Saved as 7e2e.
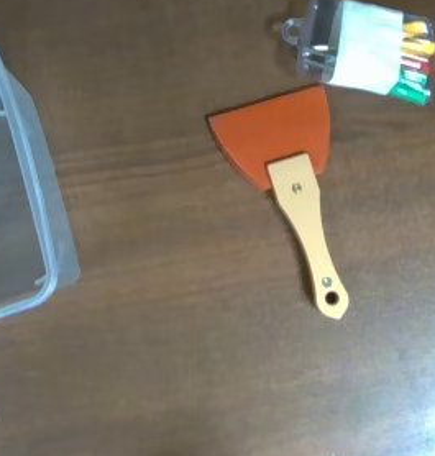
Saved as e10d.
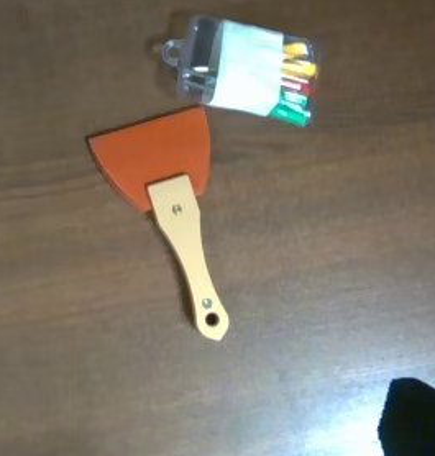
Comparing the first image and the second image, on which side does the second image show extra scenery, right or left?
Right
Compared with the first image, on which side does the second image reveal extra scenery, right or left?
Right
